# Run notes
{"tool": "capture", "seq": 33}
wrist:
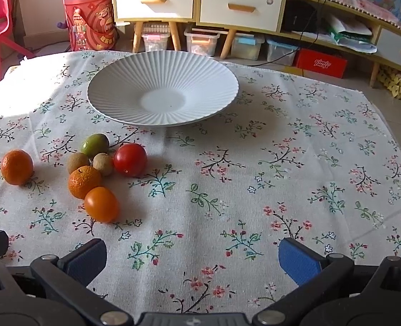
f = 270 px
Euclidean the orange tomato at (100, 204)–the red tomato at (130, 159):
6.0 centimeters
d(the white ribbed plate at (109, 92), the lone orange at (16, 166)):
16.8 centimeters
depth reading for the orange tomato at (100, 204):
23.2 centimeters
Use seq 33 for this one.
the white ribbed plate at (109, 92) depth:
35.6 centimeters
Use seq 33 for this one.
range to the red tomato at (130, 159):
27.1 centimeters
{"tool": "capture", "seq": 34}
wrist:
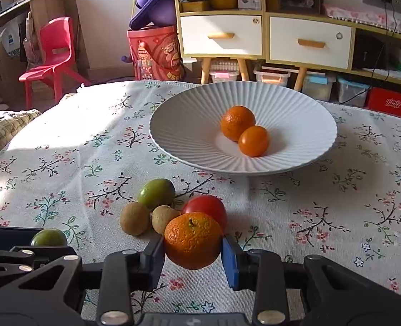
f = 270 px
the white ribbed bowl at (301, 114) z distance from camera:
31.5 centimeters
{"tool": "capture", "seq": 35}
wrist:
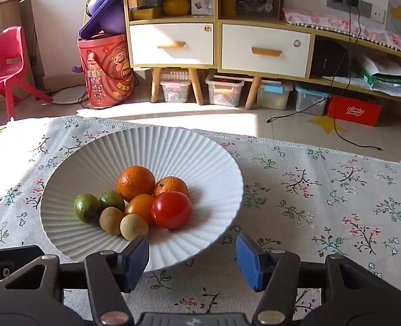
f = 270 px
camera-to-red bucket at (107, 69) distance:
114.6 centimeters
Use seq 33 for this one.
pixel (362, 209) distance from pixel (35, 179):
39.3 centimeters
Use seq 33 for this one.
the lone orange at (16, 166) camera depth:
24.6 centimeters
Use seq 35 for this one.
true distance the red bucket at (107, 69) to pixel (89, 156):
99.1 centimeters
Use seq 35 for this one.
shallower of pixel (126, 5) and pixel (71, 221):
pixel (71, 221)
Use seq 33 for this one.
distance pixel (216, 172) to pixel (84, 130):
18.3 centimeters
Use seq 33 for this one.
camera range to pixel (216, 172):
29.7 centimeters
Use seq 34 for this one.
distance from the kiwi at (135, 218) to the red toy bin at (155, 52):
115.9 centimeters
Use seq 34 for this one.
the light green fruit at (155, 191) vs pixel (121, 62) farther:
pixel (121, 62)
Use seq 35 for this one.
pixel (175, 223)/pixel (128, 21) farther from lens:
pixel (128, 21)
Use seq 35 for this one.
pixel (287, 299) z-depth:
6.2 centimeters
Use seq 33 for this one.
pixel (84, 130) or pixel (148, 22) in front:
pixel (84, 130)
